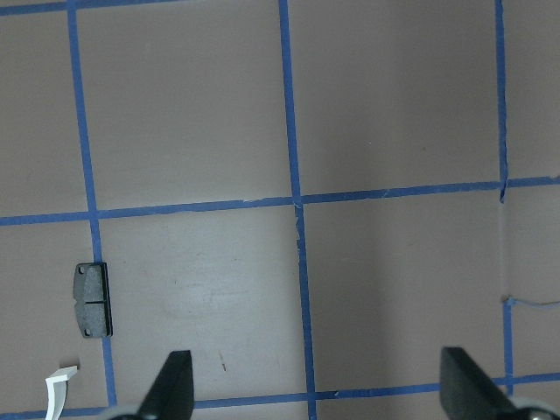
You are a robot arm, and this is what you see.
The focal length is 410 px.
Operator: How far does the hand have to reach forward to get level with the black block? Measure in mm. Just the number.
Robot: 303
Operator: Tell me the sideways offset of the black block relative to the end effector. Measure in mm.
Robot: 237 to the left
